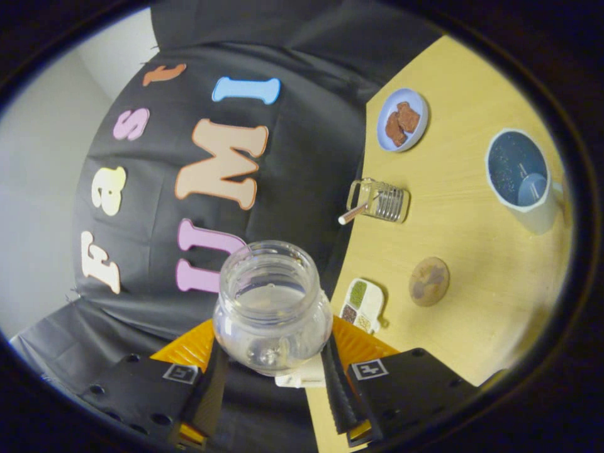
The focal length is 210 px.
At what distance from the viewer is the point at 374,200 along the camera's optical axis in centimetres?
35.6

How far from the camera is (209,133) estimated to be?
680 millimetres

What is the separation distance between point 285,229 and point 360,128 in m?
0.549

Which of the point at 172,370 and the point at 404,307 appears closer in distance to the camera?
the point at 172,370

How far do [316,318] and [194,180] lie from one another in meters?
0.755

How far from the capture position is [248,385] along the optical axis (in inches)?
20.91

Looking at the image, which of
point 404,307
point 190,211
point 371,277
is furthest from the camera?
point 190,211

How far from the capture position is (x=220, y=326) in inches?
3.53

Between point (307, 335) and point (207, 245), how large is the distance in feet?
2.274

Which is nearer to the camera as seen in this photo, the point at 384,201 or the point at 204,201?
the point at 384,201

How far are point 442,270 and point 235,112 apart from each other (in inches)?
34.80

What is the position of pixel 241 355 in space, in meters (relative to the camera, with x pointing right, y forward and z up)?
(-0.030, 0.087, -0.080)

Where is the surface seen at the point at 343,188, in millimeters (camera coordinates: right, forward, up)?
(151, 728, 157)

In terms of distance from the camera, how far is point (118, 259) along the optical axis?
0.645 metres

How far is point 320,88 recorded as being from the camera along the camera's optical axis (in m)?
0.692

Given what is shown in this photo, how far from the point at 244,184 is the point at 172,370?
705 mm

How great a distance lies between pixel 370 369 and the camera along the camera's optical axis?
0.209 ft

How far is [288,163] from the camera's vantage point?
711mm

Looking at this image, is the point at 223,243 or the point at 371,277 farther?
the point at 223,243

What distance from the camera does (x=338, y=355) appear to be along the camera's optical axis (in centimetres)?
8.6

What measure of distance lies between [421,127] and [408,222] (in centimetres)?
21.8

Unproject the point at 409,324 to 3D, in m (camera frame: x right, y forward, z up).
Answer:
(0.182, 0.268, -0.177)

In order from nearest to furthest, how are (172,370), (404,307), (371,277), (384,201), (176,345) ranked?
(172,370) < (176,345) < (404,307) < (384,201) < (371,277)
